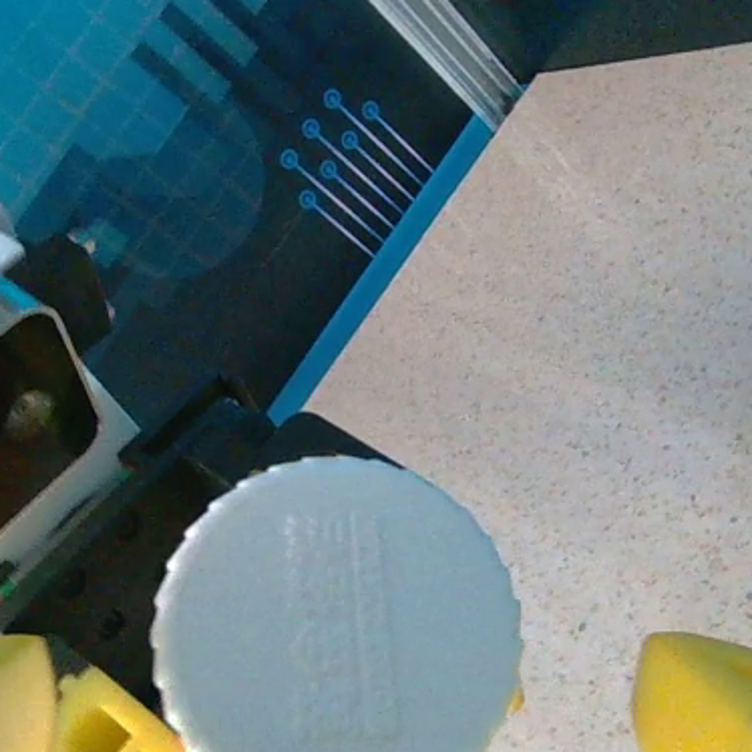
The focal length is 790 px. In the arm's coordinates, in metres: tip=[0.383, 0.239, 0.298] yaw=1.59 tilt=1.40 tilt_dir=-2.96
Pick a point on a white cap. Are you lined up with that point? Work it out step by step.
White cap: at (334, 636)
Going straight down, the gripper lands at: (342, 674)
Offset right in the picture ~ 0.006 m
Offset up in the picture ~ 0.000 m
Picture right, in the arm's axes = (cos(yaw), sin(yaw)) = (cos(1.59), sin(1.59)) = (-0.019, 1.000)
Picture up, in the arm's axes = (-sin(yaw), cos(yaw)) = (-1.000, -0.019)
Move = offset right * picture right + offset up * picture up = 0.006 * (-0.019, 1.000) + 0.000 * (-1.000, -0.019) = (0.000, 0.006) m
Goal = tip + move = (0.383, 0.239) + (0.000, 0.006) = (0.383, 0.245) m
Distance to move = sqrt(0.000**2 + 0.006**2) = 0.006 m
Lined up (within 0.02 m)? 0.006 < 0.02, so yes
